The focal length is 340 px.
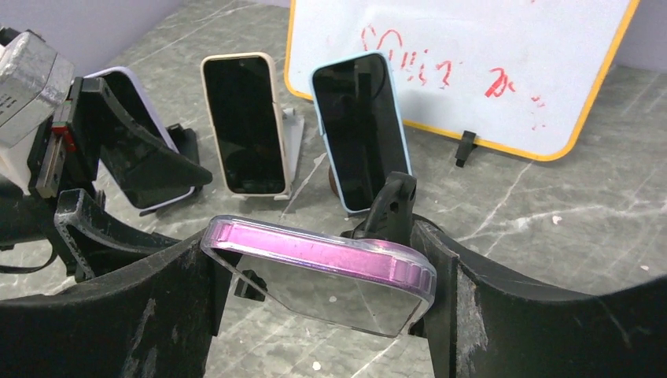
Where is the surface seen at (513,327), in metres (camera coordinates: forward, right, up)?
(0.069, 0.035, -0.029)

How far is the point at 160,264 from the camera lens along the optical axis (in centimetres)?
9.4

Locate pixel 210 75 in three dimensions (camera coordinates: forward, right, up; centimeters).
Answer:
(33.8, -12.9, 11.1)

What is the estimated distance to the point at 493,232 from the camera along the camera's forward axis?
1.102 feet

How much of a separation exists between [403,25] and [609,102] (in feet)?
0.862

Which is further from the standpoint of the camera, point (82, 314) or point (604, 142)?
point (604, 142)

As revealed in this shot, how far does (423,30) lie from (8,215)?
378mm

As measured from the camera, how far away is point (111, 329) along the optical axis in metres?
0.069

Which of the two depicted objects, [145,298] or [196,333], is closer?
[145,298]

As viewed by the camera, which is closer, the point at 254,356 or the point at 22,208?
the point at 22,208

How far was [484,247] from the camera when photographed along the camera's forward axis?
329mm

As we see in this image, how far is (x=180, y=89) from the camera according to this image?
552 mm

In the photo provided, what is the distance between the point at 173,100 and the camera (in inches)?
21.20

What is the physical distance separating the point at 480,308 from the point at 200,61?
0.625m

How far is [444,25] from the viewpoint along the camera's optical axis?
353mm

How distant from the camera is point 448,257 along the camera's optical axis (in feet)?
0.349

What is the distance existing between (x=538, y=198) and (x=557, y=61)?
13.3 cm
